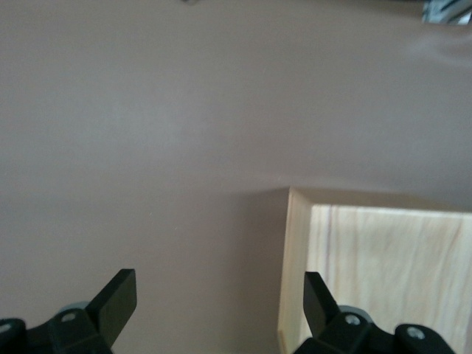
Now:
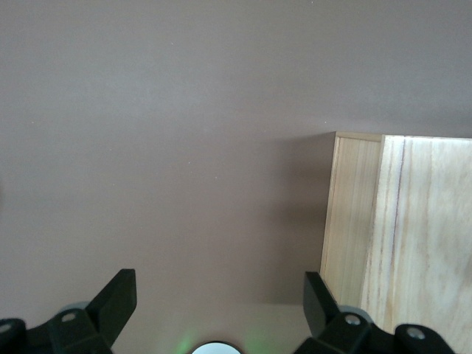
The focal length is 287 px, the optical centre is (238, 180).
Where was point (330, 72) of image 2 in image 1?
[284, 132]
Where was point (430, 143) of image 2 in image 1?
[355, 213]
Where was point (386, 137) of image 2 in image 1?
[314, 205]
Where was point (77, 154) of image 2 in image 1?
[48, 202]
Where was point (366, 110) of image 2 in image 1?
[319, 167]
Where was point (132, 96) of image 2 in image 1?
[101, 151]
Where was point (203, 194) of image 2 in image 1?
[165, 242]
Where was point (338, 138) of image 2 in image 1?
[291, 193]
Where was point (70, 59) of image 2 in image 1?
[46, 116]
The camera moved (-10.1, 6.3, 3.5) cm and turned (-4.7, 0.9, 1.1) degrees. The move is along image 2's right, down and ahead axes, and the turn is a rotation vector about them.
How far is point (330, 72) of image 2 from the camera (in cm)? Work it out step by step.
Match in image 1: (284, 132)
Lens distortion: small
With the camera's turn undone = (284, 132) rotated by (4.7, -0.9, -1.1) degrees = (279, 107)
Shift in x = 279 - 330 = -51 px
Pixels from centre = 279 - 238 = 41 px
Depth = (focal length · move right - pixels from centre · move ahead) / shift = (287 · (-10.1) - 41 · 3.5) / (-51) = (-2898.7 - 143.5) / (-51) = -3042.2 / (-51) = 59.7 cm
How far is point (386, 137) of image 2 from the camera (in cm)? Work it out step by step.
Match in image 1: (314, 205)
Lens distortion: small
With the camera's turn undone = (314, 205) rotated by (4.7, -0.9, -1.1) degrees = (309, 180)
Shift in x = 309 - 386 = -77 px
Pixels from centre = 309 - 238 = 71 px
Depth = (focal length · move right - pixels from centre · move ahead) / shift = (287 · (-10.1) - 71 · 3.5) / (-77) = (-2898.7 - 248.5) / (-77) = -3147.2 / (-77) = 40.9 cm
